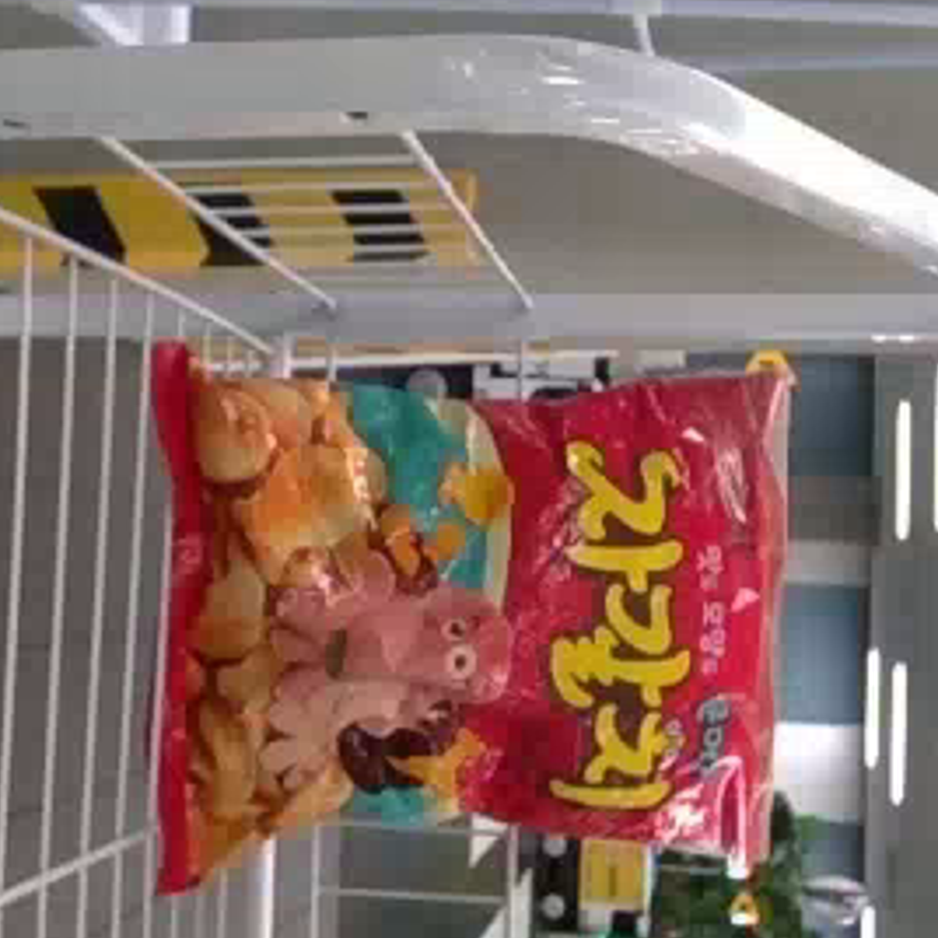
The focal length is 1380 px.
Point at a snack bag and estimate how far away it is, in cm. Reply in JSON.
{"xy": [453, 607], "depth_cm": 43.6}
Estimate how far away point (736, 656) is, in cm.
47.4
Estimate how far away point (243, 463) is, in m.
0.43
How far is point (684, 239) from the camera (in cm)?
156.0
